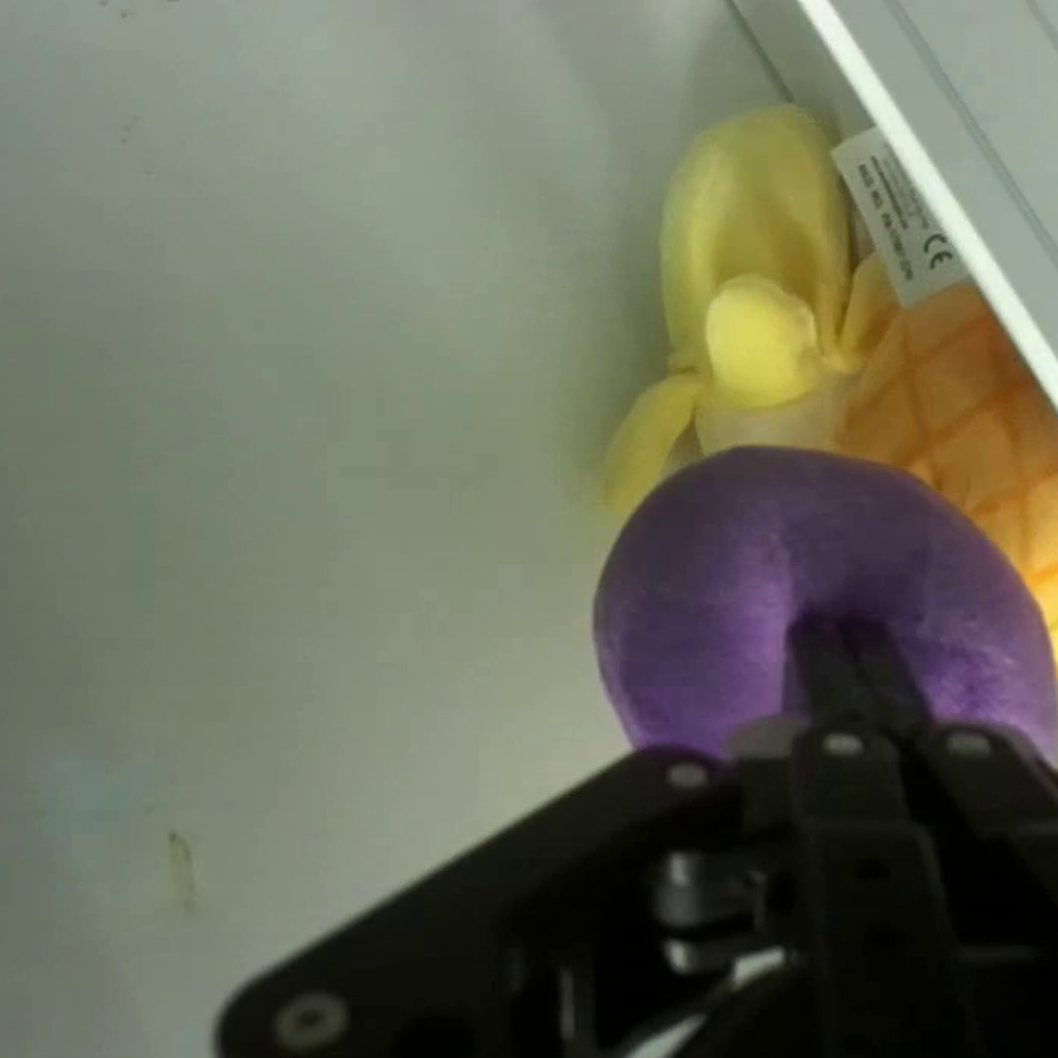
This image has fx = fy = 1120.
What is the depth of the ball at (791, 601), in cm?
17.4
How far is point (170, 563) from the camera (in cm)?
29.1
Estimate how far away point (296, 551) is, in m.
0.31
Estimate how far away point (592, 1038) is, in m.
0.11
